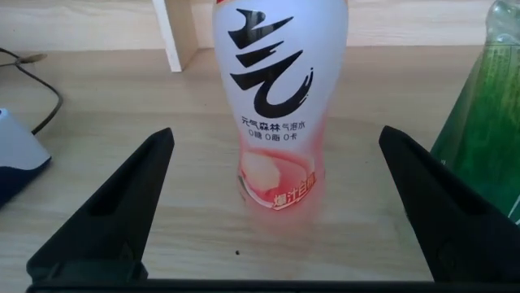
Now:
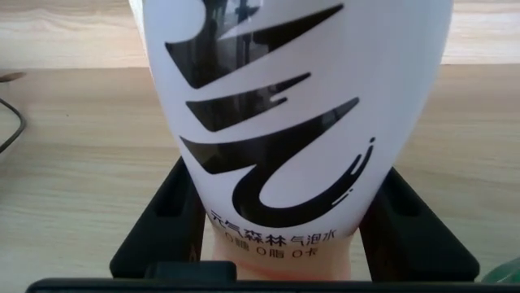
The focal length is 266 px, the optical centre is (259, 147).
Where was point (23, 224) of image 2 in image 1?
[83, 167]
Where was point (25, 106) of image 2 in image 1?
[56, 83]
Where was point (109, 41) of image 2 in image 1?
[124, 25]
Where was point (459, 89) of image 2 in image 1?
[423, 64]
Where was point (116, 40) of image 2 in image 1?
[130, 24]
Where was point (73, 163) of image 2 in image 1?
[110, 126]
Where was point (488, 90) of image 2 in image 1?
[446, 65]
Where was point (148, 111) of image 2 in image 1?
[165, 86]
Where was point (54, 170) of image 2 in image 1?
[96, 131]
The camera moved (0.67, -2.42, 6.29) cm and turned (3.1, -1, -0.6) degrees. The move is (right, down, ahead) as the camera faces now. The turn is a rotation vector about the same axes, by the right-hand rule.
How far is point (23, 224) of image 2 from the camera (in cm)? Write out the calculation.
Same point in image 1: (83, 167)
Lens distortion: small
Without the rotation = (83, 167) rotated by (-3.1, 1, 0.6) degrees = (88, 179)
Shift in x = 88 − 23 = 65 px
Pixels from centre = 88 − 259 = -171 px
Depth = (focal length × move right − pixels from centre × move ahead) / shift = (266 × 0.67 − (-171) × 6.29) / 65 = (178.22 − (-1075.59)) / 65 = 1253.81 / 65 = 19.3 cm
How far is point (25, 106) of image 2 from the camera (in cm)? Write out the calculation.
Same point in image 1: (56, 83)
Lens distortion: small
Without the rotation = (56, 83) rotated by (-3.1, 1, 0.6) degrees = (66, 97)
Shift in x = 66 − 25 = 41 px
Pixels from centre = 66 − 259 = -193 px
Depth = (focal length × move right − pixels from centre × move ahead) / shift = (266 × 0.67 − (-193) × 6.29) / 41 = (178.22 − (-1213.97)) / 41 = 1392.19 / 41 = 34.0 cm
